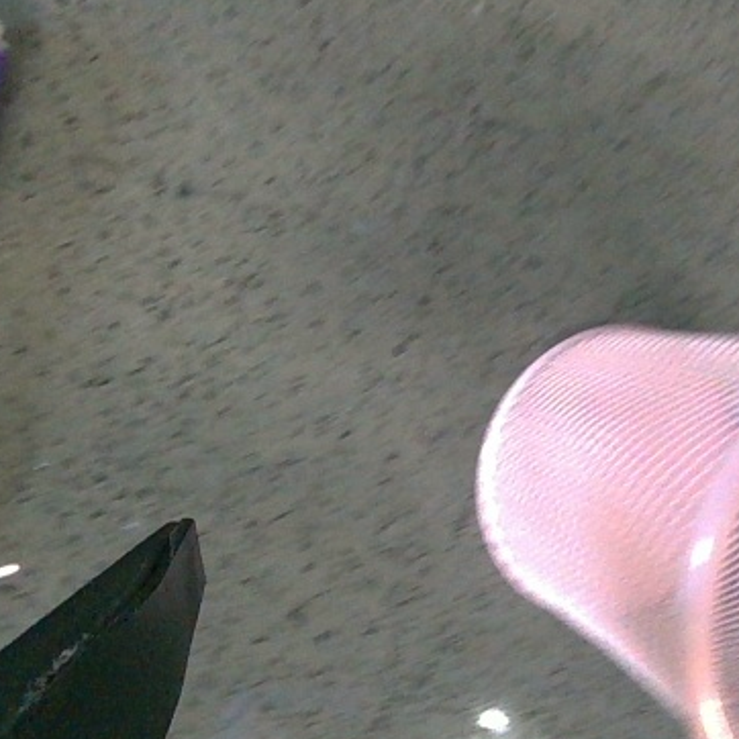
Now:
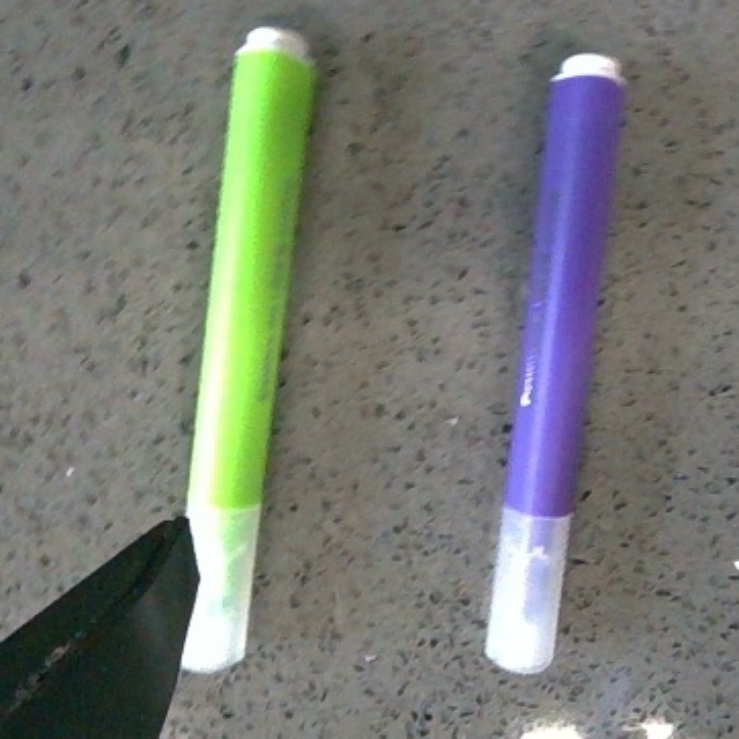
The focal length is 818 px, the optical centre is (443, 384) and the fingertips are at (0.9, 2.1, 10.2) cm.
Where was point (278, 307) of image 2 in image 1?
out of view
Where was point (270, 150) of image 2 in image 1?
out of view
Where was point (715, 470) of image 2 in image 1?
[82, 465]
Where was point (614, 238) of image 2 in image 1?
out of view
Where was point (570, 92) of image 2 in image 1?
out of view
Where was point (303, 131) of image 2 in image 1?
out of view
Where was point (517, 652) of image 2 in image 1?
out of view
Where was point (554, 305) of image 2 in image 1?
out of view
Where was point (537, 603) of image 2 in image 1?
out of view
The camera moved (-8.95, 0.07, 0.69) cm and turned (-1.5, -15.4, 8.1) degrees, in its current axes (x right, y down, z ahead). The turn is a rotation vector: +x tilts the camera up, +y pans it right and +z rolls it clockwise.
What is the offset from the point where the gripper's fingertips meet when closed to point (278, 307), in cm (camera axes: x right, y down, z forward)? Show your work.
Same point in image 1: out of view, so can't triangulate
Depth by eye ≈ 16.8 cm
Right of the camera = (x - centre x) × depth / focal length = (278 - 443) × 16.8 / 818 = -3.4 cm
Down from the camera = (y - centre y) × depth / focal length = (307 - 384) × 16.8 / 818 = -1.6 cm
Offset = (right, down, depth) - fingertips = (-3.4, -1.6, 16.8) - (0.9, 2.1, 10.2) = (-4.3, -3.7, 6.6) cm
If I closed now, would that point be between the fingertips? no
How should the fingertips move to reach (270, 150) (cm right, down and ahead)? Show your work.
Same point in image 1: out of view, so can't triangulate
Depth by eye ≈ 16.3 cm
Right of the camera = (x - centre x) × depth / focal length = (270 - 443) × 16.3 / 818 = -3.4 cm
Down from the camera = (y - centre y) × depth / focal length = (150 - 384) × 16.3 / 818 = -4.7 cm
Offset = (right, down, depth) - fingertips = (-3.4, -4.7, 16.3) - (0.9, 2.1, 10.2) = (-4.3, -6.8, 6.1) cm
If I closed now, would that point be between the fingertips? no
